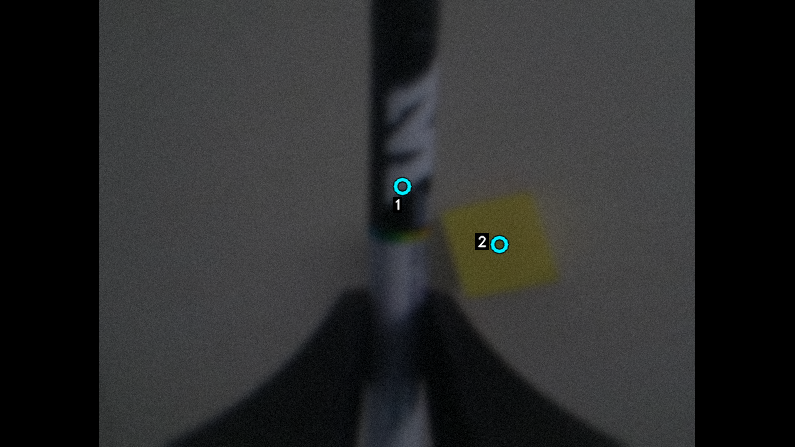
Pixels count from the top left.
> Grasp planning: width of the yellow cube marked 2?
6.1 centimeters
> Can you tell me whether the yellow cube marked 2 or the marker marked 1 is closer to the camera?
the marker
